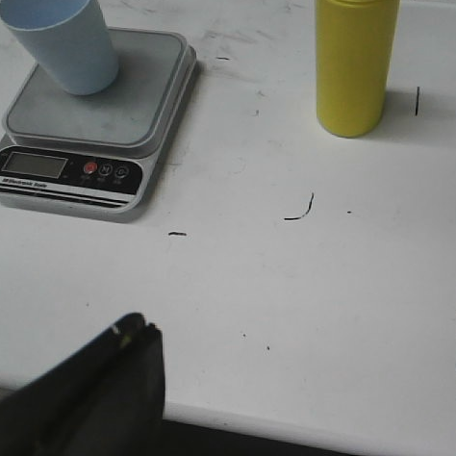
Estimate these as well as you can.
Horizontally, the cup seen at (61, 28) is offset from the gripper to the left.
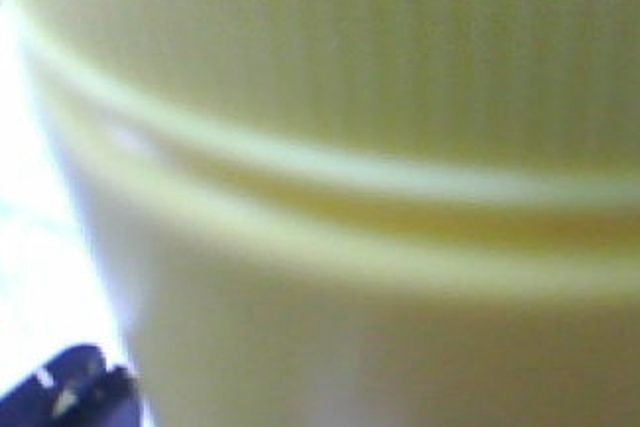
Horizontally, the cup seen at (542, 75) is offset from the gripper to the right.
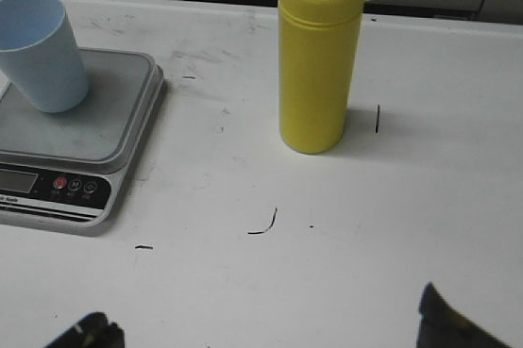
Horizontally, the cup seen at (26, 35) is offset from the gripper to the left.
